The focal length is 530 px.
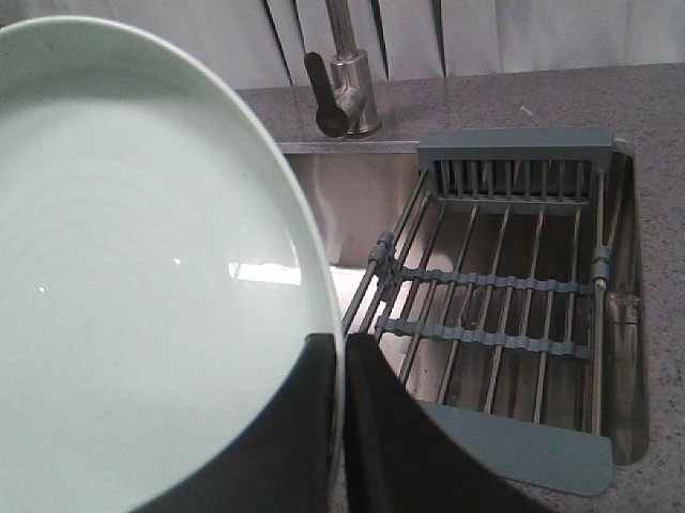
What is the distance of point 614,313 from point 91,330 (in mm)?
347

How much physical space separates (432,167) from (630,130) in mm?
192

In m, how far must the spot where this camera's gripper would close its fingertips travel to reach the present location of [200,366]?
0.043

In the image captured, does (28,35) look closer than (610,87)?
Yes

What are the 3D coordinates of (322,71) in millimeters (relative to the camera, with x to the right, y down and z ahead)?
(-19, -172, 546)

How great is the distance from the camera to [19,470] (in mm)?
145

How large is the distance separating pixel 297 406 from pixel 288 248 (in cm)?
6.1

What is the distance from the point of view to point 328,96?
0.560 m

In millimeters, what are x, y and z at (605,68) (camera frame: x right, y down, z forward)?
(309, -198, 625)

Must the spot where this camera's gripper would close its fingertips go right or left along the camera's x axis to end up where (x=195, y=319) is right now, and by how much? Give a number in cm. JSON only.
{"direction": "left", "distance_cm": 3.9}

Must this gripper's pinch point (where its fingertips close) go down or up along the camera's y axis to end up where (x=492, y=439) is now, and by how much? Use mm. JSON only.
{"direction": "down", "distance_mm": 76}

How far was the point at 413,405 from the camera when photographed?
0.086 metres

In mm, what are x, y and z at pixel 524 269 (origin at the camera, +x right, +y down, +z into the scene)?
(174, 30, 501)

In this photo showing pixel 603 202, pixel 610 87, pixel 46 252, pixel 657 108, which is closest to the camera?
pixel 46 252

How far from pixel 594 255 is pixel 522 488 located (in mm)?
208

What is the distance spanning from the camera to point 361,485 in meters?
0.077

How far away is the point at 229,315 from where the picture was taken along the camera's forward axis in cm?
14.2

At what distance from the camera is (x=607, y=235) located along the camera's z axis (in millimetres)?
457

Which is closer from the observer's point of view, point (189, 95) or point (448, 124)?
point (189, 95)

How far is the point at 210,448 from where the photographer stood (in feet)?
0.442

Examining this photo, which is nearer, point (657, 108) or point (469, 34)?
point (657, 108)

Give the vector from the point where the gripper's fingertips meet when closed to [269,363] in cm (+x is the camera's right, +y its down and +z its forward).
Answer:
(-1.8, 0.2, 1.6)

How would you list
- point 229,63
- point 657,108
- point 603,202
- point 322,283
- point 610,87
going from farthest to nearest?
1. point 229,63
2. point 610,87
3. point 657,108
4. point 603,202
5. point 322,283

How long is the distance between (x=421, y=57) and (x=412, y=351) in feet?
1.407

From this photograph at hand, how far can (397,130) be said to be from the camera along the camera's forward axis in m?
0.623

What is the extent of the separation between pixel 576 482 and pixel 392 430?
22.5 centimetres

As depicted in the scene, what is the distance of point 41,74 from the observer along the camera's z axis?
0.153 m
